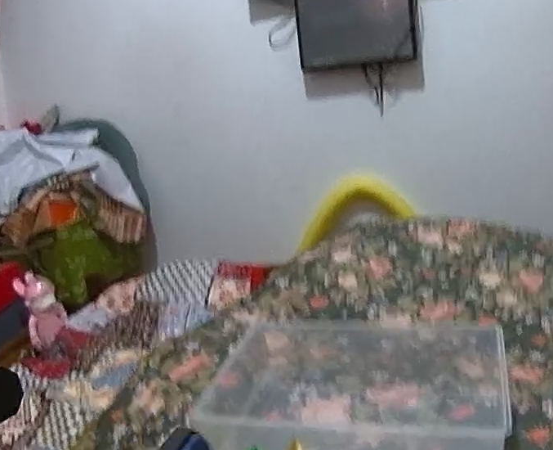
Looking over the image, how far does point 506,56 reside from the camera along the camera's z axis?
4.961 ft

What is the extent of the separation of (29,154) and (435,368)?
187.2cm

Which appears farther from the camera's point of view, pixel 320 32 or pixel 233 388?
pixel 320 32

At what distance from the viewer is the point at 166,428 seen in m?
0.50

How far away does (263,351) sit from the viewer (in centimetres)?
51.7

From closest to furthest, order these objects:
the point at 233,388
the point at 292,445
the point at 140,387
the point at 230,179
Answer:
the point at 292,445 < the point at 233,388 < the point at 140,387 < the point at 230,179

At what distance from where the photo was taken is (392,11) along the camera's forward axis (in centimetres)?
152.6

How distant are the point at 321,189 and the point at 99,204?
0.84m

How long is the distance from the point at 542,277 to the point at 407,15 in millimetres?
1096

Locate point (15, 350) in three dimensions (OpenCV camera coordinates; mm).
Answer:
(-734, 299, 1229)

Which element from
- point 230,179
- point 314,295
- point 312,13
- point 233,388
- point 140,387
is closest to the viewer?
point 233,388

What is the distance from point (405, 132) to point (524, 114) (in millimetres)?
416

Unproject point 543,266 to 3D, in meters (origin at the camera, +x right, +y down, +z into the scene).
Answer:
(0.447, 0.062, 0.766)

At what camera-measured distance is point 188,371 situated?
1.964ft

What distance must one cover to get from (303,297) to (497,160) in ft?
3.73

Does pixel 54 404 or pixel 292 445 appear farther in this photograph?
pixel 54 404

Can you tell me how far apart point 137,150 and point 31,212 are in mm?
545

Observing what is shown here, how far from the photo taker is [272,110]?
1831 millimetres

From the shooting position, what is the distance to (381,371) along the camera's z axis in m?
0.49

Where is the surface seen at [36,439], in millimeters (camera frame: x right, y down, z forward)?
(-482, 370, 825)

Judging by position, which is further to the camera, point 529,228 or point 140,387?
point 529,228

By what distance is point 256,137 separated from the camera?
1.88 meters

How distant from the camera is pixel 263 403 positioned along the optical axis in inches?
19.51
